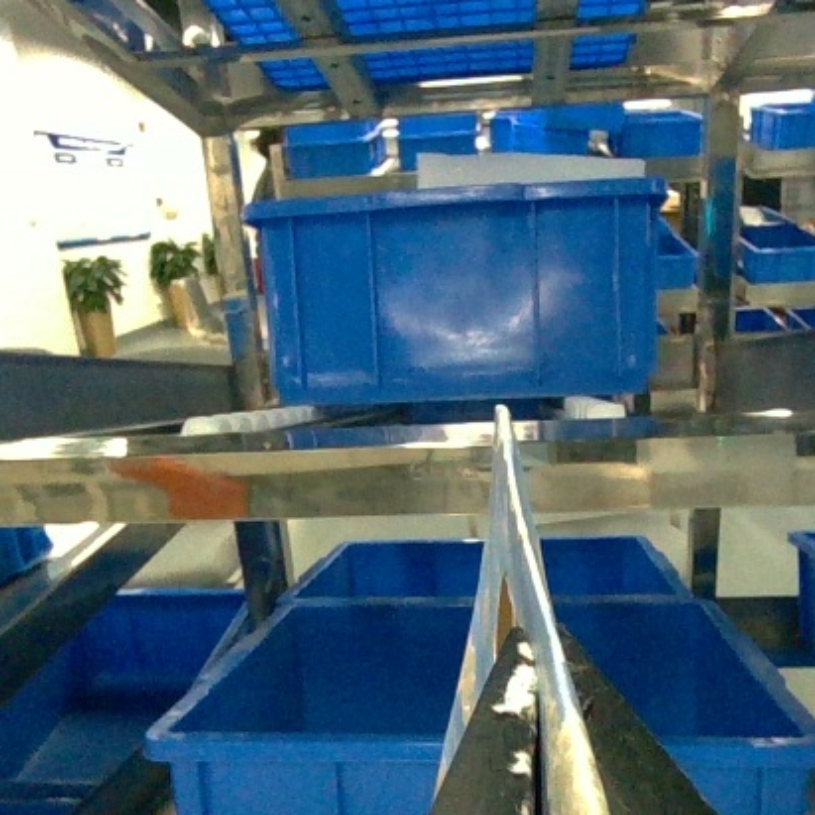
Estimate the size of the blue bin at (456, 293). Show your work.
Actual size ≈ 32.5 cm
Edge pixels: (268, 301), (654, 285)
Size in pixels = sqrt((654 - 268)^2 + (301 - 285)^2) = 386 px
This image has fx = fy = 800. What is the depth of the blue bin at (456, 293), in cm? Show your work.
Distance from the camera = focal length * actual size / size in pixels = 800 * 32.5 / 386 = 67.4 cm
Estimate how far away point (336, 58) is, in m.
0.844
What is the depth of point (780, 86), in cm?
94.0
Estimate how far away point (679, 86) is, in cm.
94.5
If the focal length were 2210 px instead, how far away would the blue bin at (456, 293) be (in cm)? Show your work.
Distance from the camera = focal length * actual size / size in pixels = 2210 * 32.5 / 386 = 186.1 cm
